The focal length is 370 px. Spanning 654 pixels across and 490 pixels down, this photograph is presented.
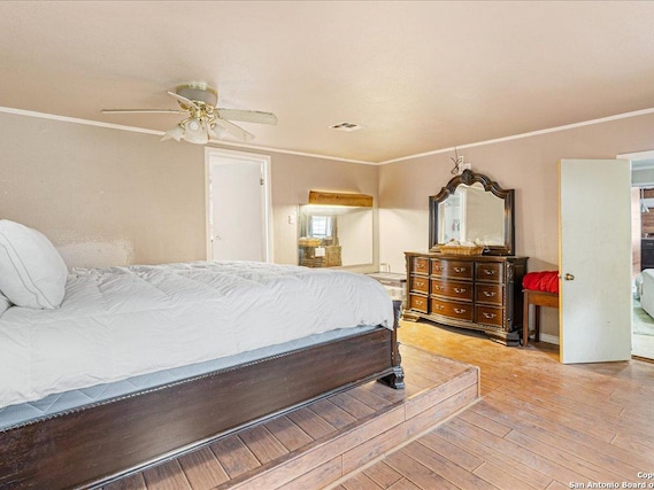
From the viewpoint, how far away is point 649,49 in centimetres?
219

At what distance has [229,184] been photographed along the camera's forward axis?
5021 millimetres

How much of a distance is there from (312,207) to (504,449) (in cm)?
383

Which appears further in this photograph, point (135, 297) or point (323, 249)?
point (323, 249)

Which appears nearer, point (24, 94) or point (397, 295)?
point (24, 94)

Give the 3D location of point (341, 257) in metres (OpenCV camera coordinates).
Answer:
(0.23, 0.19, 5.65)

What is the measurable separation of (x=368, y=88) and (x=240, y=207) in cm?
270

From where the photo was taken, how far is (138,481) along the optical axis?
68.0 inches

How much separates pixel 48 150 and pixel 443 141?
13.6ft

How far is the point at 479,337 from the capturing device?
426 centimetres

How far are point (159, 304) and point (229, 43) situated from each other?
1.52 metres

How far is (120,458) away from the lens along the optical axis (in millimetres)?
1561

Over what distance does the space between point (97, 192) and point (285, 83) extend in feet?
7.48

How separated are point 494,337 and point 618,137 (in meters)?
2.38

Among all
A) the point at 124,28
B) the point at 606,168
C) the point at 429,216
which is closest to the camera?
the point at 124,28

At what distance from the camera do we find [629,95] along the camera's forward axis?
298 cm

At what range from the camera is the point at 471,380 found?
277 cm

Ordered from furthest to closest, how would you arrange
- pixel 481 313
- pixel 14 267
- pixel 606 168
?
pixel 481 313 → pixel 606 168 → pixel 14 267

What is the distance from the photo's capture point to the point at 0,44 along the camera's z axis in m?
2.13

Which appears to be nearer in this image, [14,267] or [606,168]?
[14,267]

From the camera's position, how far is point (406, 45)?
2.15m

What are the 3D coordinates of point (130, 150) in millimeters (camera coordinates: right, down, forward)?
(-2018, -970, 3861)

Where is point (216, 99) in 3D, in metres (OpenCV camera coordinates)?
(-0.86, -1.14, 2.91)
